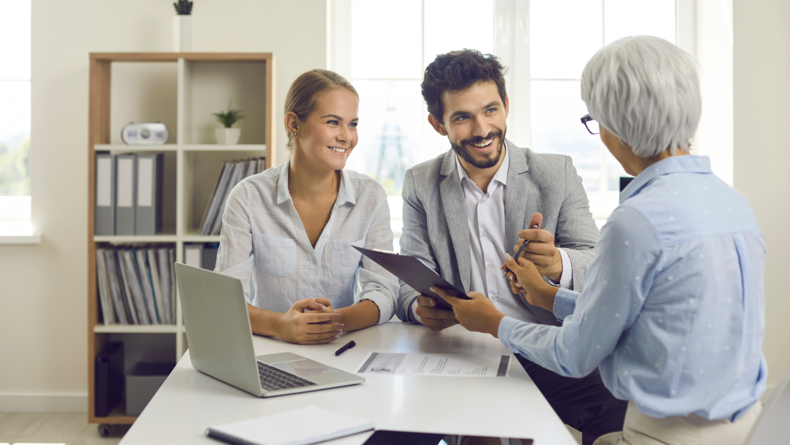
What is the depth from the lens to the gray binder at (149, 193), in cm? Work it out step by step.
Edge pixels: (150, 154), (148, 234)
Actual size across the line of sight ≈ 35.9 cm
Apparent size = √((150 - 148)² + (234 - 154)²) = 80 px
Focal length ≈ 540 px
Distance = focal length · actual size / apparent size = 540 · 35.9 / 80 = 242.3 cm
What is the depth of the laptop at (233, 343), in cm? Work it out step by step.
Edge pixels: (174, 265), (331, 388)
Actual size across the line of sight ≈ 37.7 cm
Apparent size = √((331 - 174)² + (388 - 265)²) = 199 px
Distance = focal length · actual size / apparent size = 540 · 37.7 / 199 = 102.3 cm
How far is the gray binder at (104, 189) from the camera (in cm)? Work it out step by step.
Edge pixels: (105, 153), (104, 235)
Actual size across the line of sight ≈ 36.3 cm
Apparent size = √((105 - 104)² + (235 - 153)²) = 82 px
Distance = focal length · actual size / apparent size = 540 · 36.3 / 82 = 239.0 cm
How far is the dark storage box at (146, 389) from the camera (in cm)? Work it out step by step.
Edge pixels: (167, 362), (128, 415)
Actual size across the line of sight ≈ 29.6 cm
Apparent size = √((167 - 128)² + (415 - 362)²) = 66 px
Distance = focal length · actual size / apparent size = 540 · 29.6 / 66 = 242.2 cm
